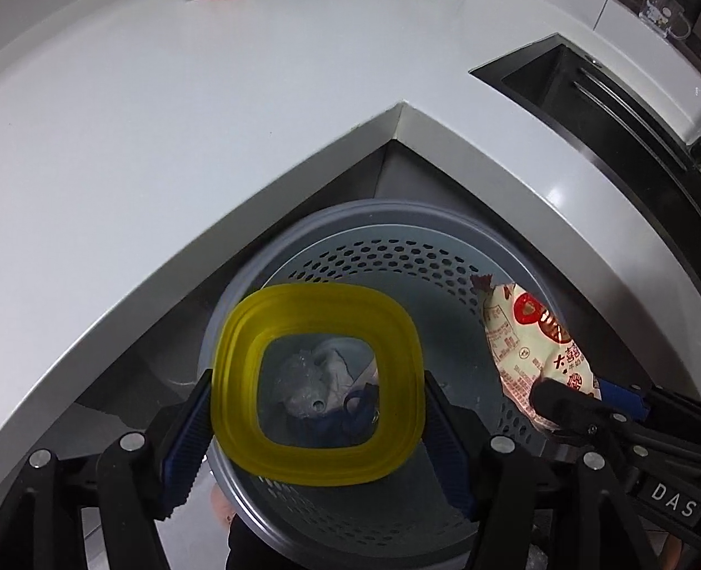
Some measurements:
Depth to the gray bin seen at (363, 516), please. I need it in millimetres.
~227mm
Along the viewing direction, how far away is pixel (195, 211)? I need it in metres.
~0.147m
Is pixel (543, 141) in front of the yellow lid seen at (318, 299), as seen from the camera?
no
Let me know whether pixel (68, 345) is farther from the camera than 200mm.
no
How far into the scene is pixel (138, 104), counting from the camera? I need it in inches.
~7.1in
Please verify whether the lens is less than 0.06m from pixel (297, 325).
no
